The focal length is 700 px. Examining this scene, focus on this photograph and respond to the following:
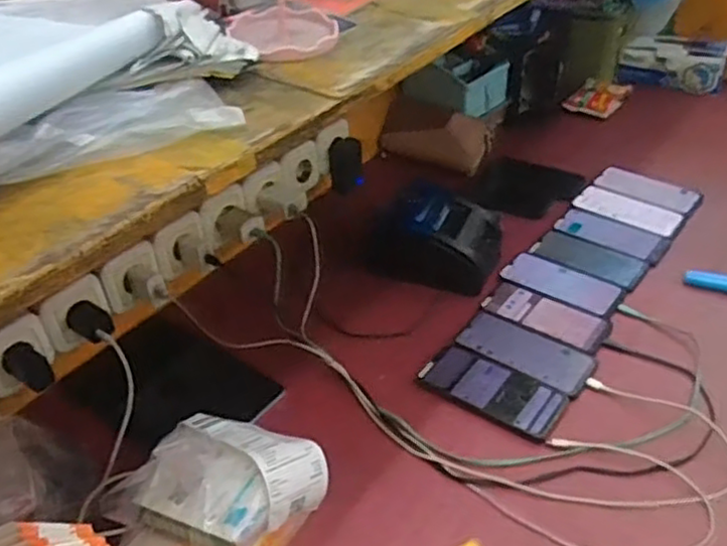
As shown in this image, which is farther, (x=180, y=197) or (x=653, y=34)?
(x=653, y=34)

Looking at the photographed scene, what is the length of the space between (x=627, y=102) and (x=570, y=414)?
905 millimetres

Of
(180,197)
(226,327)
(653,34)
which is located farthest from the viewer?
(653,34)

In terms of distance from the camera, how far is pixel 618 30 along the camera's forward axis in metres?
1.542

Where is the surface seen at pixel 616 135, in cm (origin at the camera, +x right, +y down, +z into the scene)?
(50.9, -27.6, 139.9)

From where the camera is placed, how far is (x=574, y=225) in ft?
3.689

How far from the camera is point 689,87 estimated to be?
1486mm

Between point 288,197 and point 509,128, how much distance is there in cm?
55.5

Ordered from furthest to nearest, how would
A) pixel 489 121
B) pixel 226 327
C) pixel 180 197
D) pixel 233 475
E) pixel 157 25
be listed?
1. pixel 489 121
2. pixel 226 327
3. pixel 233 475
4. pixel 157 25
5. pixel 180 197

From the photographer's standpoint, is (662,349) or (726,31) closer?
(662,349)

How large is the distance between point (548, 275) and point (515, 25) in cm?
60.6

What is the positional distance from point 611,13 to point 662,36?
0.418 ft

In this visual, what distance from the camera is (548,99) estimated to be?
4.654 ft

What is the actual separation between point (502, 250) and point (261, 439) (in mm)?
538

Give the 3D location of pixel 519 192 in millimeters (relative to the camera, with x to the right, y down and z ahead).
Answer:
(271, -140, 1214)

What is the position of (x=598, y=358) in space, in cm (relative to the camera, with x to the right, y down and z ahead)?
(29.9, 10.8, 88.6)

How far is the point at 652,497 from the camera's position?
2.374 feet

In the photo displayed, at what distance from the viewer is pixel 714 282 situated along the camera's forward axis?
98.4cm

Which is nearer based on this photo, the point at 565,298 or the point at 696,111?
the point at 565,298

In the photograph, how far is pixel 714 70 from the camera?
1.434m

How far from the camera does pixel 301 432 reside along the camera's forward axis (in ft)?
2.667

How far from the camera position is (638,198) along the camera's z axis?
44.93 inches

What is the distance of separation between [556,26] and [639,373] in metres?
0.821
